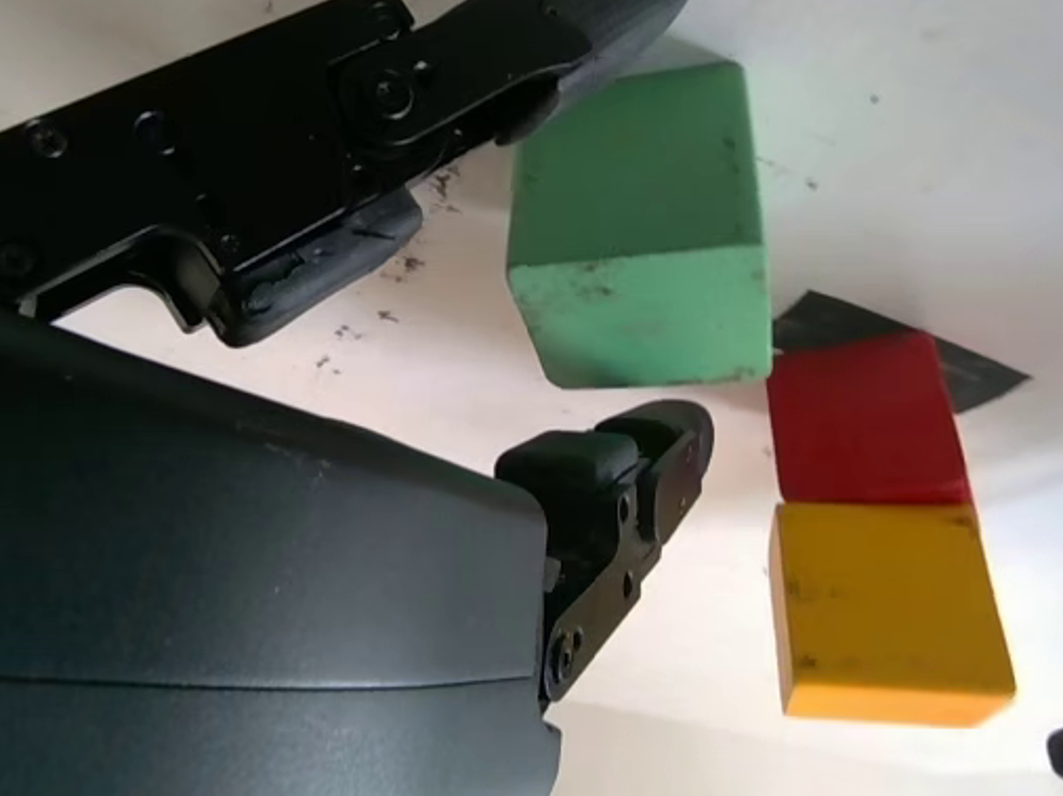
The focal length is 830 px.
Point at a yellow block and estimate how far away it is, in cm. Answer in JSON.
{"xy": [887, 618], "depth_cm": 19.8}
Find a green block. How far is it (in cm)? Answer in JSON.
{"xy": [635, 240], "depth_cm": 15.8}
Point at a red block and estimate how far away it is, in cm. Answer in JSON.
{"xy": [864, 419], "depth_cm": 22.3}
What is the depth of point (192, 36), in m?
0.178
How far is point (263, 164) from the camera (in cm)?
8.6
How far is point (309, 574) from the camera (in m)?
0.067
